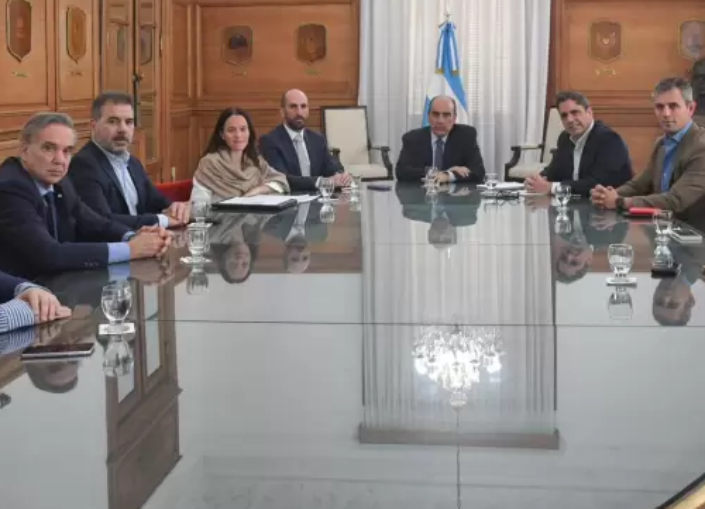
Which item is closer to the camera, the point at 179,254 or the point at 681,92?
the point at 179,254

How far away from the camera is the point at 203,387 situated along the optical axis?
2066mm

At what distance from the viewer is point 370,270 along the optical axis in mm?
3456

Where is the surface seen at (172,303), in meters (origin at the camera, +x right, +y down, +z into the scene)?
(-0.49, 0.13, 2.94)

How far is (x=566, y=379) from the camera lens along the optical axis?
2.07 metres

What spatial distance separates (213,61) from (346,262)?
770cm

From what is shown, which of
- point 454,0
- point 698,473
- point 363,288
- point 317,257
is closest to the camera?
point 698,473

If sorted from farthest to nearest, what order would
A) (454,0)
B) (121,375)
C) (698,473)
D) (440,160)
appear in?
(454,0), (440,160), (121,375), (698,473)

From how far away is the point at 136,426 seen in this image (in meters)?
1.80

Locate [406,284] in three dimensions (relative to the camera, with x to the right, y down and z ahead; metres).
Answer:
(0.16, 0.09, 3.18)

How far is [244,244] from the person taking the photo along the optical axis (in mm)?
4073

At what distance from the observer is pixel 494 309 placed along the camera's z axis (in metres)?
2.78

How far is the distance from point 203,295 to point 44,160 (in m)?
0.86

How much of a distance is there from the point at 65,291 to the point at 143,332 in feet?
2.19

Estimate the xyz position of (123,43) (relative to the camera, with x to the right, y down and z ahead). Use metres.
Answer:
(-1.96, -1.81, 9.30)

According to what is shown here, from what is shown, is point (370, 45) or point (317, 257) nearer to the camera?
point (317, 257)

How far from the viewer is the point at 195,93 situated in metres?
10.9

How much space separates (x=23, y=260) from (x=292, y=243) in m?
1.05

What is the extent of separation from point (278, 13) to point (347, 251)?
730 centimetres

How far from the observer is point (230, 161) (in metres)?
5.96

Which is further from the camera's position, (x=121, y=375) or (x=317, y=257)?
(x=317, y=257)

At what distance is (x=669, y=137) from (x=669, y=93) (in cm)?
22

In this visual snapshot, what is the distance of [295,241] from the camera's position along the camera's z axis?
4.15 meters
